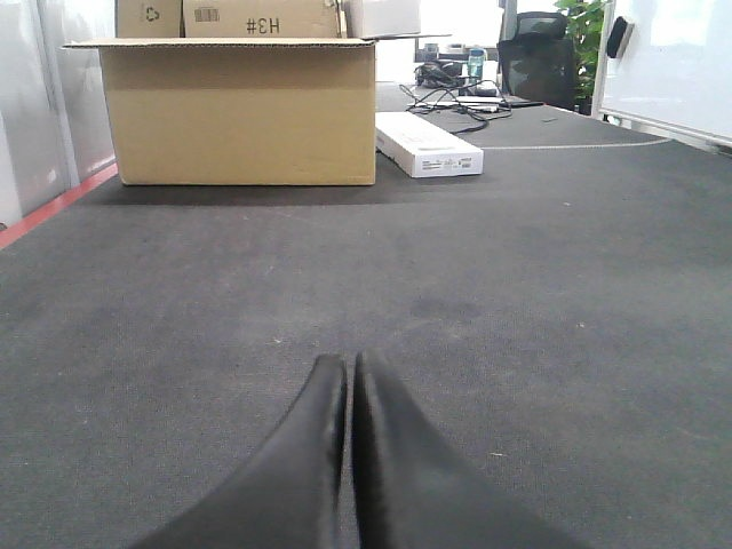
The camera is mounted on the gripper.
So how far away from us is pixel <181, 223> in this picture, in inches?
32.0 in
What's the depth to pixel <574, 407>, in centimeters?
40.7 cm
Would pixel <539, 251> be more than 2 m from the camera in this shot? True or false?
false
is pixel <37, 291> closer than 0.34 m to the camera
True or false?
false
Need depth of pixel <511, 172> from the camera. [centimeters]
110.2 cm
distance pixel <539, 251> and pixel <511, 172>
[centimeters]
43.8 cm
